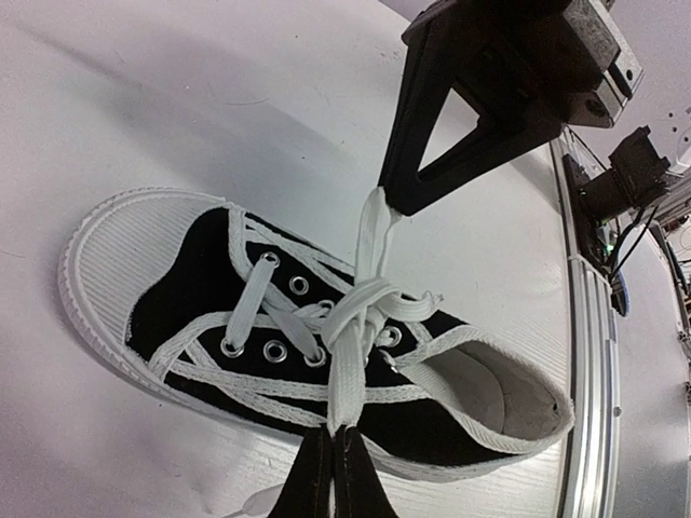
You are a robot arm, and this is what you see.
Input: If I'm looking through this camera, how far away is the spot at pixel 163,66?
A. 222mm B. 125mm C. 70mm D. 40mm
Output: A
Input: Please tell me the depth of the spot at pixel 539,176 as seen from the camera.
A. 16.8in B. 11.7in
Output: A
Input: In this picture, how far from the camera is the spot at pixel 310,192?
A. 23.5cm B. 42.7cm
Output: A
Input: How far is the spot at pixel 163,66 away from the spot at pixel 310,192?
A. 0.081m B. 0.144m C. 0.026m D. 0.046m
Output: B
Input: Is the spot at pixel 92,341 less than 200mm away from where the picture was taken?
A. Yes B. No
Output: A
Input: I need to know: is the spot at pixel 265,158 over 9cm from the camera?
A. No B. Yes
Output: B
